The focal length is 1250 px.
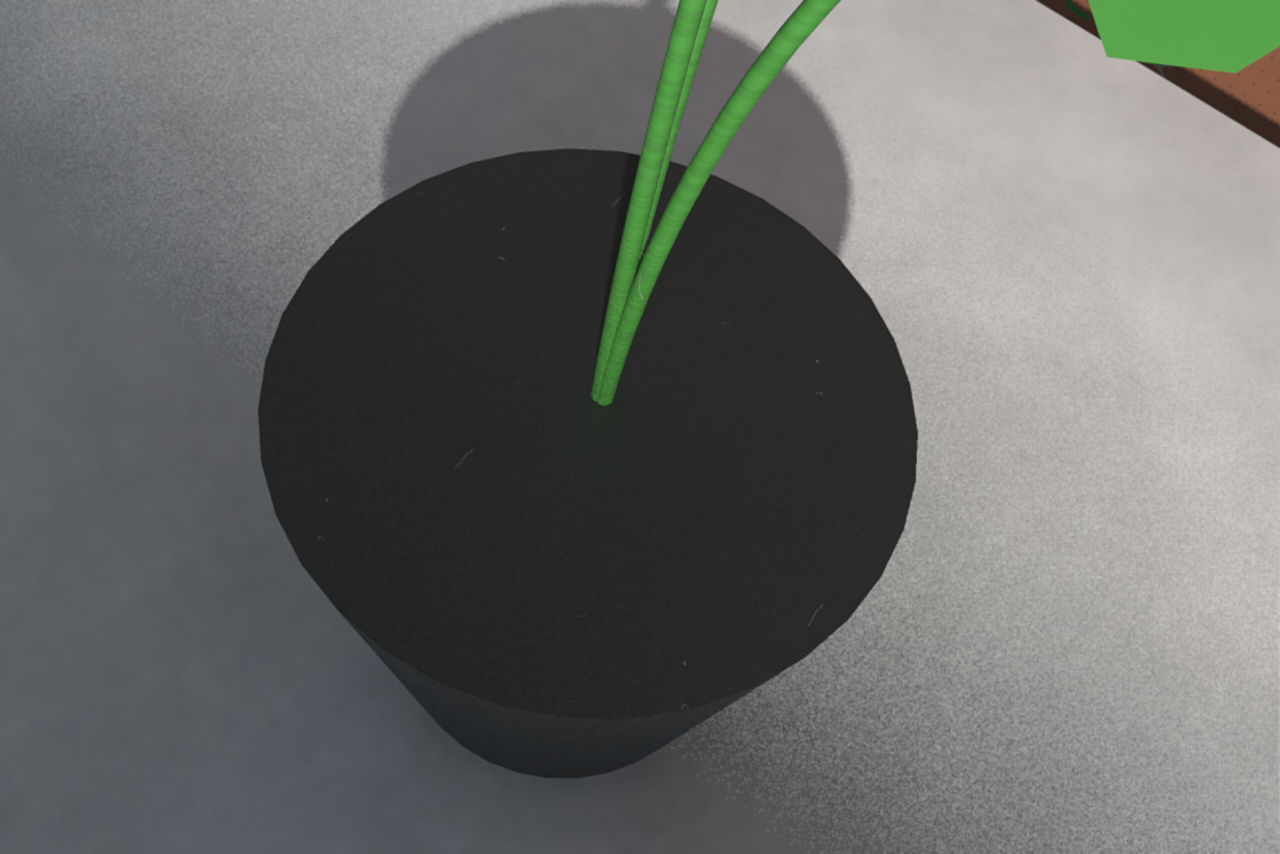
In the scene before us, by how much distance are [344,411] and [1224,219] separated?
0.386 metres

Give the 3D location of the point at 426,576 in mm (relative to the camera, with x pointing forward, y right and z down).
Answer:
(248, -42, 30)

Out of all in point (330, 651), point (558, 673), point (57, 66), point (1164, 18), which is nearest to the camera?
point (1164, 18)

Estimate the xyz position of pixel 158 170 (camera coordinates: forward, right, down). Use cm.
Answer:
(45.3, -17.5, -9.3)

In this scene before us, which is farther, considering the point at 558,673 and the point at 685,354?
the point at 685,354

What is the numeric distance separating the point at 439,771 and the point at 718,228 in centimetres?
17.4

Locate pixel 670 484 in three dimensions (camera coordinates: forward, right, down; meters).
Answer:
(0.264, 0.006, 0.012)

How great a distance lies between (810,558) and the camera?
25.9cm

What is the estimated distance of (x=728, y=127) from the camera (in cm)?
19.7

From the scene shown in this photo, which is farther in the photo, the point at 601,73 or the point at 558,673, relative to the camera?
the point at 601,73

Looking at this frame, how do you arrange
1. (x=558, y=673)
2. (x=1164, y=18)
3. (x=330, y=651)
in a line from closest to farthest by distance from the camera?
(x=1164, y=18), (x=558, y=673), (x=330, y=651)

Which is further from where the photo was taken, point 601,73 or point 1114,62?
point 1114,62

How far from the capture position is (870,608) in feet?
1.302

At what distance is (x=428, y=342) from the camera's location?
27.6 centimetres

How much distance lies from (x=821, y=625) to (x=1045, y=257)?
27.6 centimetres

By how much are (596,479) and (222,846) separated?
166mm

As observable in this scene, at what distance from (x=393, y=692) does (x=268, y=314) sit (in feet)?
0.467

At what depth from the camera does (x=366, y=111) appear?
47.8cm

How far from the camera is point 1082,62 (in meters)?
0.535

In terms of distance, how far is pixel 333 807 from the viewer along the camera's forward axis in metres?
0.349

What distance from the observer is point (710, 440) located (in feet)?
0.889

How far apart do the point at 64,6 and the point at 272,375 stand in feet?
1.003

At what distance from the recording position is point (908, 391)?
0.283 meters
